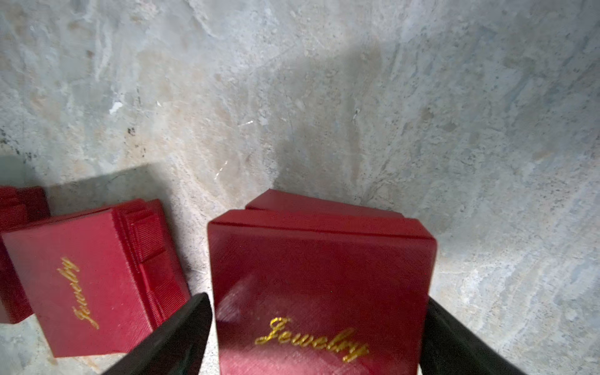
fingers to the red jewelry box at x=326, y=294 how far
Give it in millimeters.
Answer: 27
